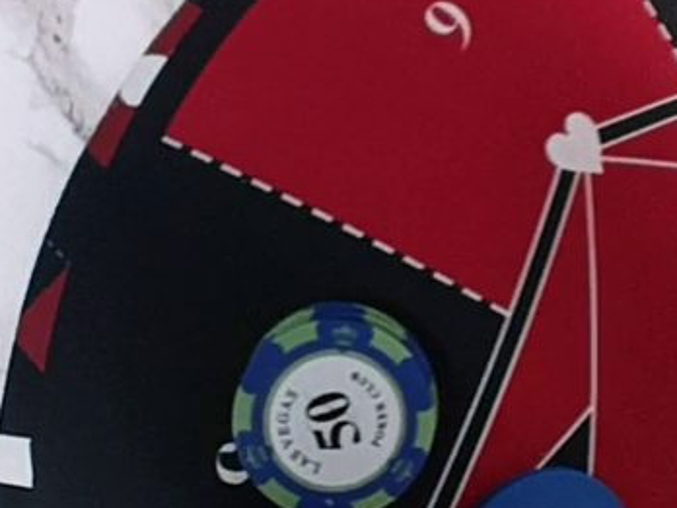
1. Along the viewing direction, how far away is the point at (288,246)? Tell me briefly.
About 148 millimetres from the camera.
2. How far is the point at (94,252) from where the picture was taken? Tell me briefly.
It's about 143 millimetres away.
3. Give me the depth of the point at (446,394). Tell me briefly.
About 147 millimetres from the camera.
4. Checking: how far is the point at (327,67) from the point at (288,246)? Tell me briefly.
Roughly 44 millimetres.
